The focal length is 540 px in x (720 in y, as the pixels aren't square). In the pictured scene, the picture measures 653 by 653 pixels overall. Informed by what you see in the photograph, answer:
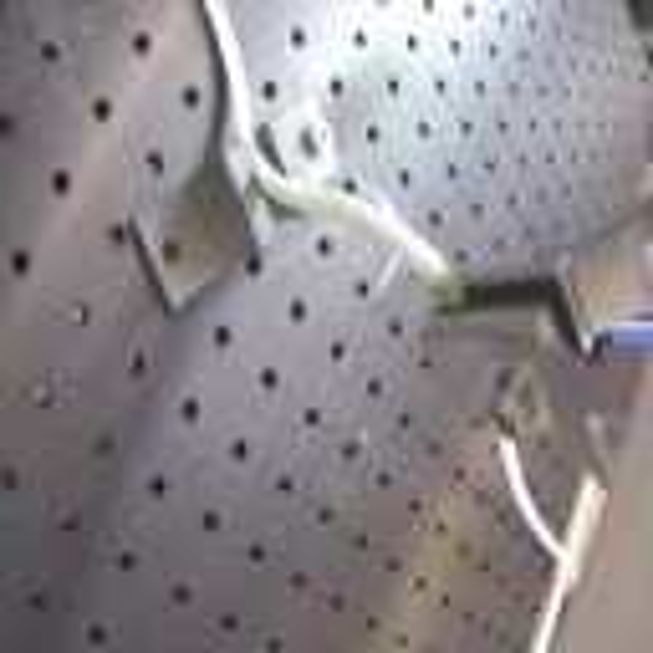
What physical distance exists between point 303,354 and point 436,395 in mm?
83

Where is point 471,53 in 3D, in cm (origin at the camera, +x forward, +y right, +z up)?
(28.6, 8.1, 12.0)

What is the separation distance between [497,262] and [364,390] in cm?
11.1

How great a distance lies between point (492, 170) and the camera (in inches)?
11.79

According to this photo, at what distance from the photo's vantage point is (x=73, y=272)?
0.556 feet

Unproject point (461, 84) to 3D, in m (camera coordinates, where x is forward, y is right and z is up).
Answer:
(0.281, 0.072, 0.103)

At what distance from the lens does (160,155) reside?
7.37 inches

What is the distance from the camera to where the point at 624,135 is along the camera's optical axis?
411 mm

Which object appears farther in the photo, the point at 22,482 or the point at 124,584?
the point at 124,584

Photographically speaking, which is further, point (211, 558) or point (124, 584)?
point (211, 558)

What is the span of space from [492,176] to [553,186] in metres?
0.070

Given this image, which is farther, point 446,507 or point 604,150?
point 604,150

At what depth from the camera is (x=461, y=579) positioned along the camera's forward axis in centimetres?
29.2

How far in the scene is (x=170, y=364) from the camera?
0.629ft

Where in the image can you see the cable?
[359, 216]

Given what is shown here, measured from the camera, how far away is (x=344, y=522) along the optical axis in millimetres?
240

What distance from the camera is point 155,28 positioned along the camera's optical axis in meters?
0.182

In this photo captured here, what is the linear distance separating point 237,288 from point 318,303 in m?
0.039

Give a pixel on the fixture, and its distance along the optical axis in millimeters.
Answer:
[216, 206], 189 millimeters
